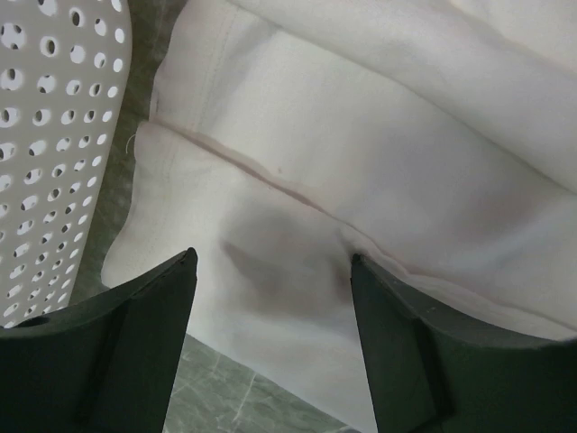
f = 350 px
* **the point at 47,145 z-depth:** 5.1 in
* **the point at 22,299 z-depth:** 6.4 in
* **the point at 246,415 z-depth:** 7.9 in
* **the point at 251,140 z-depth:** 6.0 in
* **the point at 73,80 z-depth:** 5.1 in
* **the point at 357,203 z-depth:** 5.7 in
